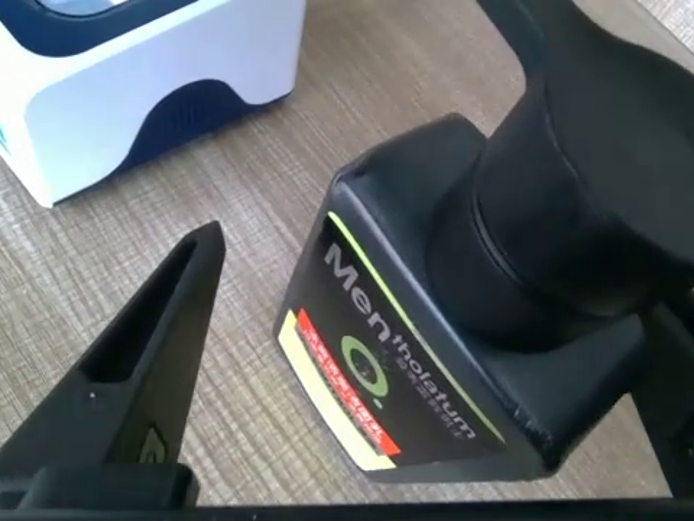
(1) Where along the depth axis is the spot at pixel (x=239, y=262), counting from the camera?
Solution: 179 millimeters
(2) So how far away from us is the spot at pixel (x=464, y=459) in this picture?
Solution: 96 millimeters
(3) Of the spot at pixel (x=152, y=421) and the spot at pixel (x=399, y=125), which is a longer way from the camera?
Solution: The spot at pixel (x=399, y=125)
